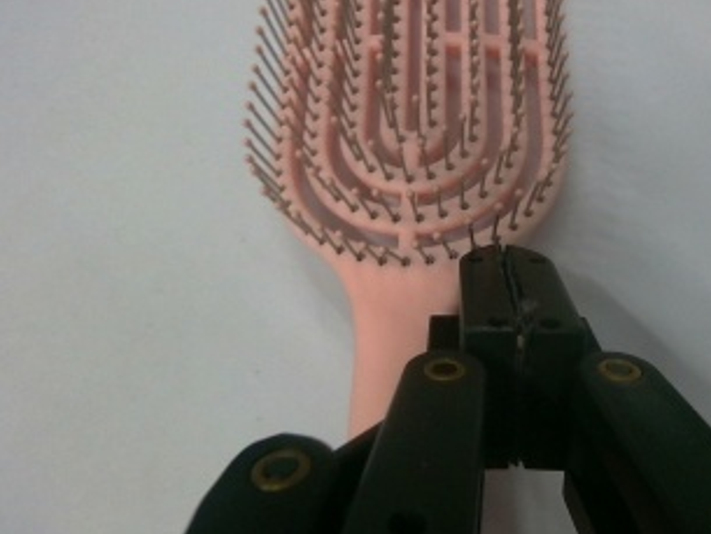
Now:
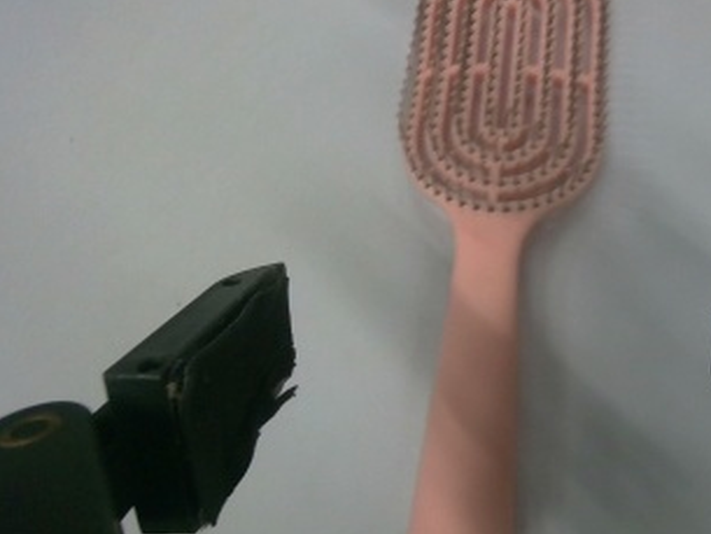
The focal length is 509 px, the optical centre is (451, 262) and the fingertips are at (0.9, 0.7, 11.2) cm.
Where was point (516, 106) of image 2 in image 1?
[432, 93]
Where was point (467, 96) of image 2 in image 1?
[360, 86]
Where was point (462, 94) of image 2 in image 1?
[353, 83]
